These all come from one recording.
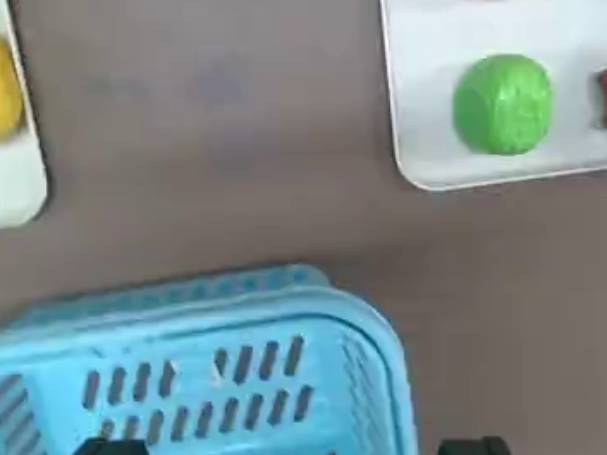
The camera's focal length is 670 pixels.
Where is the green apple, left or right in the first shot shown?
right
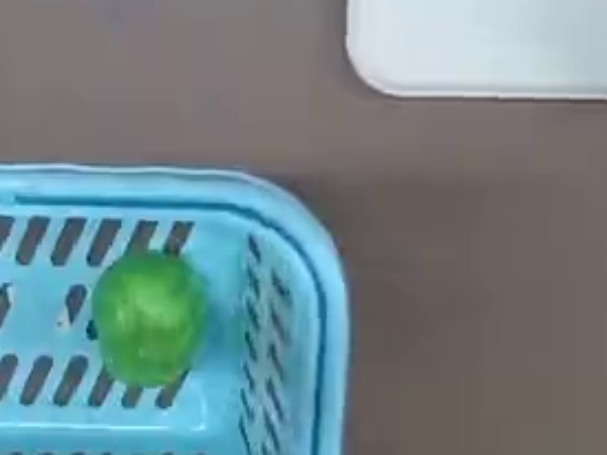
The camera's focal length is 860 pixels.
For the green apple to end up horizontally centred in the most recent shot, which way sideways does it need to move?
right
